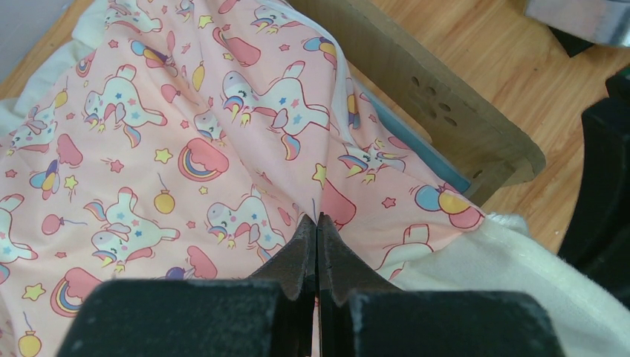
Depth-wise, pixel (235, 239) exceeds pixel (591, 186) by 87mm.
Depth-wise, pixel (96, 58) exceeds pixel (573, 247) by 96mm.
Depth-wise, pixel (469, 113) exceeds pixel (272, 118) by 83mm.
